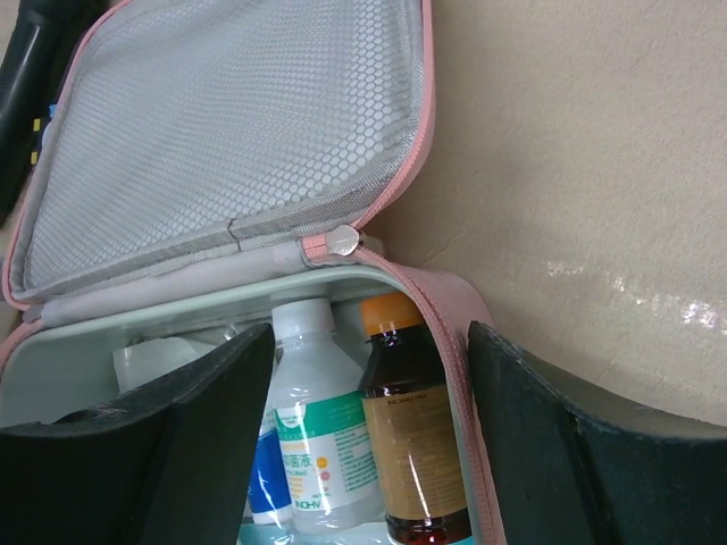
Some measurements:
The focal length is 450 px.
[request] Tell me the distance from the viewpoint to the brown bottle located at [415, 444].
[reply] 6.8 inches
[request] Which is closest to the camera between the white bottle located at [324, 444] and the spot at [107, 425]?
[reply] The spot at [107, 425]
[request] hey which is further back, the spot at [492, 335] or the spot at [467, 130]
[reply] The spot at [467, 130]
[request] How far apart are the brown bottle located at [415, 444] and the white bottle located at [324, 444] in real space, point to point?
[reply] 1.6 inches
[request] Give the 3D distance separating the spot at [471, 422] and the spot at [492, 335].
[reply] 1.1 inches
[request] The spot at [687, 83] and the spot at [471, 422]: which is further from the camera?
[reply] The spot at [687, 83]
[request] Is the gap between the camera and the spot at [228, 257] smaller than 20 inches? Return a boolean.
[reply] True
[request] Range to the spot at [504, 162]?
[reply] 8.4 inches
